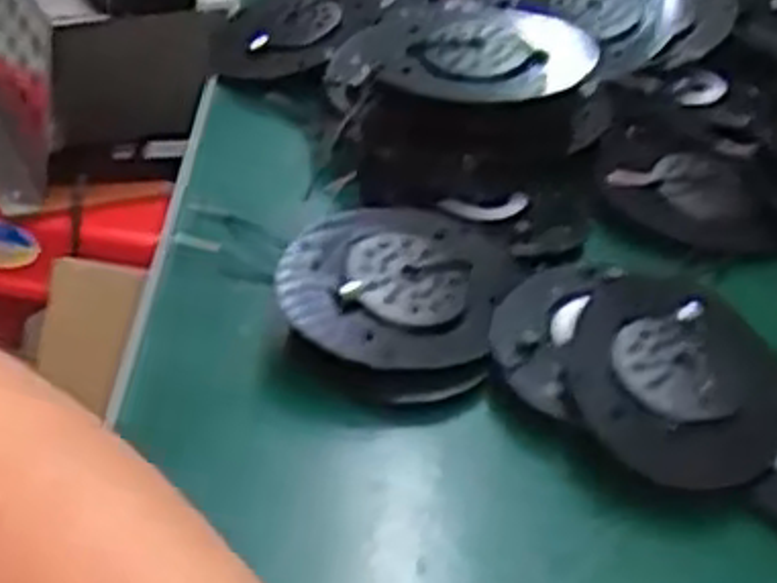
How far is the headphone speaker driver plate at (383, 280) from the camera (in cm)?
41.3
